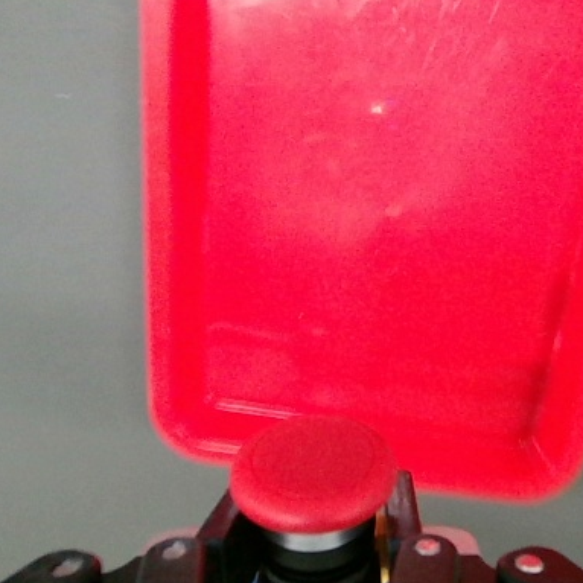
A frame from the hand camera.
The red-capped button lies, in relation to the red tray near 411,133, on the left side of it in the image.
Toward the red-capped button, the red tray near 411,133 must move in the image in this vertical direction: down.
Pushing the red tray near 411,133 to the red-capped button moves it, in depth from the camera, closer
